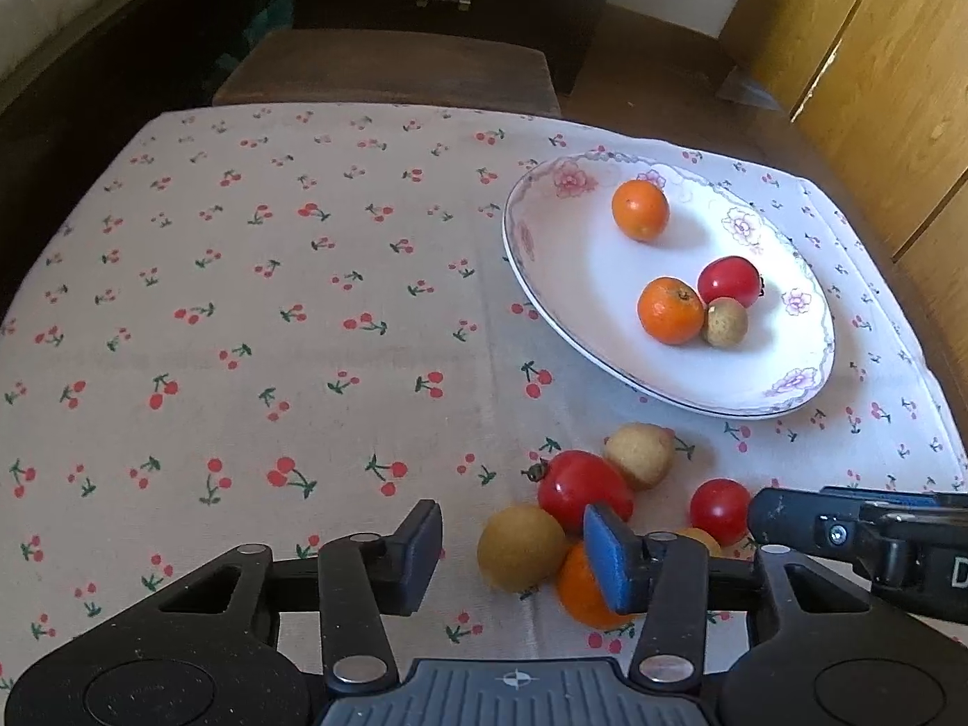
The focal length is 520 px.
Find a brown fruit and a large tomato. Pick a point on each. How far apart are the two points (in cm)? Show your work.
Brown fruit: pixel (523, 545), depth ≈ 16.6 cm
Large tomato: pixel (577, 479), depth ≈ 18.0 cm
Gap across the image ≈ 2.7 cm
Depth gap = 18.0 − 16.6 = 1.4 cm
Straight-line distance = √(gap across the image² + depth gap²) = √(2.7² + 1.4²) = 3.0 cm
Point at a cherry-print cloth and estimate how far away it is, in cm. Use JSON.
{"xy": [280, 331], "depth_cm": 20.9}
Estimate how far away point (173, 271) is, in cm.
21.1
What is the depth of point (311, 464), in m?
0.183
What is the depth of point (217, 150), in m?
0.271
